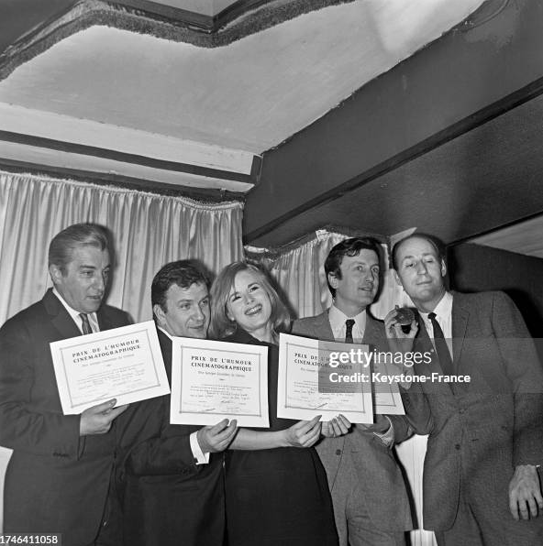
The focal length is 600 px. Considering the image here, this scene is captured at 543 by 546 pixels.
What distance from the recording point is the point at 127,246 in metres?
1.68

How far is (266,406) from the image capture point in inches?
57.3

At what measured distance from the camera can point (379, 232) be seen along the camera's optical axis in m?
1.83

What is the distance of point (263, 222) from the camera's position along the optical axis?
1.86m

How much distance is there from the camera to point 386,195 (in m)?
1.70

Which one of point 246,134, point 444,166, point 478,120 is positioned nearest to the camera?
point 478,120

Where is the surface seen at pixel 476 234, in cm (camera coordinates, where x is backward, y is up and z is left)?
(-181, 12, -61)

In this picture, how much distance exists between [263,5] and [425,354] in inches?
38.2

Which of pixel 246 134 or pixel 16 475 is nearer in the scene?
pixel 16 475

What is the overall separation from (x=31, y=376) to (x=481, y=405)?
3.71 feet

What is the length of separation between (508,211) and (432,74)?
1.70 feet

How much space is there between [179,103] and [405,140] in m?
0.65

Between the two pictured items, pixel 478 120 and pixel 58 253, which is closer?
pixel 478 120

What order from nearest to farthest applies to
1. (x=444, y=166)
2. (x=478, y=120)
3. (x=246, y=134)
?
1. (x=478, y=120)
2. (x=444, y=166)
3. (x=246, y=134)

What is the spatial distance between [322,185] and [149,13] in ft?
2.22

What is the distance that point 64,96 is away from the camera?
1.65 metres

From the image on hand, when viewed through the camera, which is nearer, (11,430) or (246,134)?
(11,430)

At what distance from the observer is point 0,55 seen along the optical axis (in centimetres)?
137

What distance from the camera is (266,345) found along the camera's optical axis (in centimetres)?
153

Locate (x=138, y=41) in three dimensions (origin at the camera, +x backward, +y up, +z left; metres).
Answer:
(-1.46, 0.56, 0.32)

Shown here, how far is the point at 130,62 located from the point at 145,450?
0.98 metres

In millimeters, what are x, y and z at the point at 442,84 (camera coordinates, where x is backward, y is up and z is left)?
(-1397, 436, -396)

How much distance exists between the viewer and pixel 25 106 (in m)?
1.66
